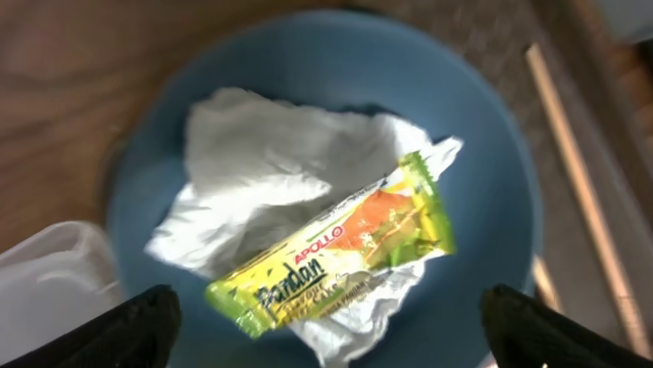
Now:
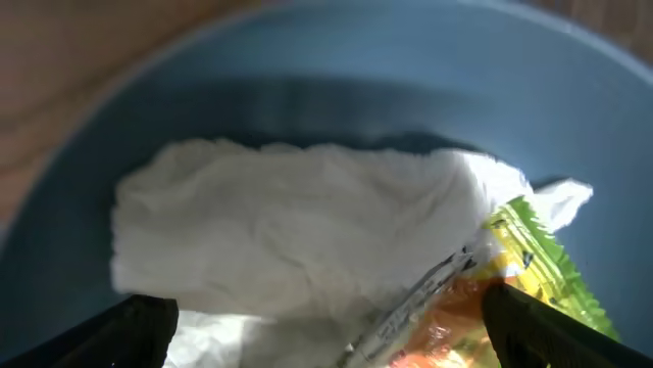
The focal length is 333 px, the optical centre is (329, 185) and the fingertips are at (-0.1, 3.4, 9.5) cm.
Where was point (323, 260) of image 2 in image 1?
[303, 171]
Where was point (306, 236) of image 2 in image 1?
[295, 155]
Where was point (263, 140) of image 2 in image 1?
[275, 96]
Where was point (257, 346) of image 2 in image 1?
[257, 220]
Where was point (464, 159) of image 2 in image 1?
[393, 122]
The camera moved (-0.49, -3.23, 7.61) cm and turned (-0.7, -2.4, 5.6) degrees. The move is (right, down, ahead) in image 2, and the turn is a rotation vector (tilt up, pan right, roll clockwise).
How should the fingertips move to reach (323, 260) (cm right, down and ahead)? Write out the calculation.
Same point in image 1: (303, 171)
Lens distortion: small
With the camera's turn undone = (303, 171) rotated by (0.7, 2.4, -5.6) degrees = (316, 169)
Shift in y = 169 − 260 = -91 px
Pixels from centre = 169 − 185 = -16 px
Depth = (focal length × move down − pixels from centre × move ahead) ÷ shift = (333 × (-3.23) − (-16) × 7.61) ÷ (-91) = (-1075.59 − (-121.76)) ÷ (-91) = -953.83 ÷ (-91) = 10.5 cm
Right of the camera = (x − centre x) × depth ÷ focal length = (323 − 329) × 10.5 ÷ 333 = -0.2 cm
Down from the camera = (y − centre y) × depth ÷ focal length = (260 − 185) × 10.5 ÷ 333 = 2.4 cm
From the fingertips = (right, down, depth) − fingertips = (-0.2, 2.4, 10.5) − (-0.1, 3.4, 9.5) = (-0.1, -1.0, 1.0) cm
Would the fingertips close on that exact spot? maybe
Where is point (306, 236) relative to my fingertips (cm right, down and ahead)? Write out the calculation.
Same point in image 1: (295, 155)
Lens distortion: small
With the camera's turn undone = (295, 155) rotated by (0.7, 2.4, -5.6) degrees = (306, 154)
Shift in y = 154 − 236 = -82 px
Pixels from centre = 154 − 185 = -31 px
Depth = (focal length × move down − pixels from centre × move ahead) ÷ shift = (333 × (-3.23) − (-31) × 7.61) ÷ (-82) = (-1075.59 − (-235.91)) ÷ (-82) = -839.68 ÷ (-82) = 10.2 cm
Right of the camera = (x − centre x) × depth ÷ focal length = (306 − 329) × 10.2 ÷ 333 = -0.7 cm
Down from the camera = (y − centre y) × depth ÷ focal length = (236 − 185) × 10.2 ÷ 333 = 1.6 cm
From the fingertips = (right, down, depth) − fingertips = (-0.7, 1.6, 10.2) − (-0.1, 3.4, 9.5) = (-0.6, -1.8, 0.7) cm
Would the fingertips close on that exact spot? maybe
